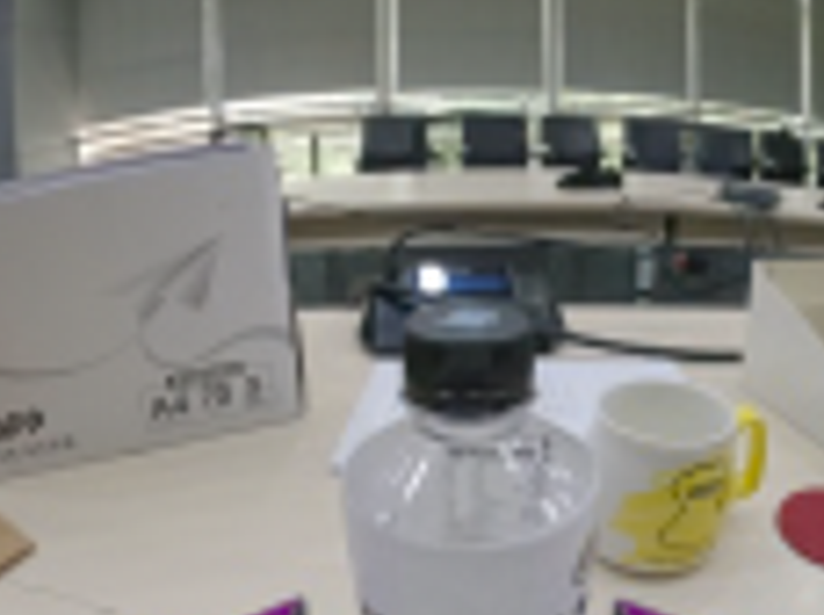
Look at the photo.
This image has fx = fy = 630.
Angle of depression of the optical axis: 17°
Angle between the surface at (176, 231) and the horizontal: 90°
